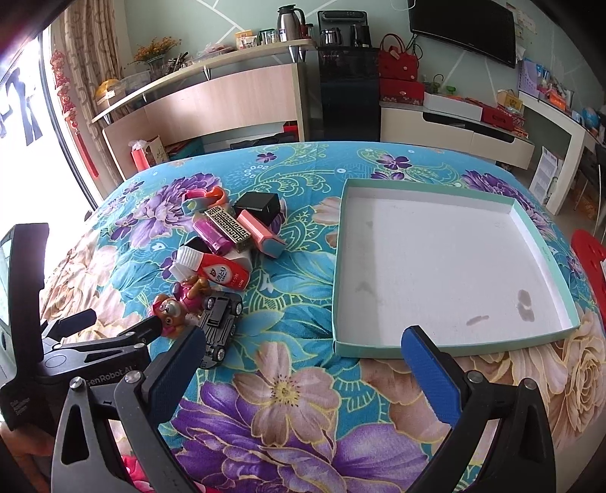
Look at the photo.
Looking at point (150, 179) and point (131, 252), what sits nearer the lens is point (131, 252).
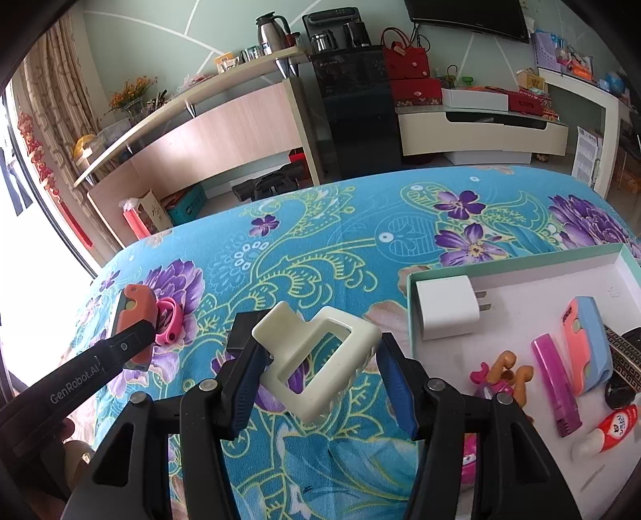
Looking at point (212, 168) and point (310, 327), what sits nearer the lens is point (310, 327).
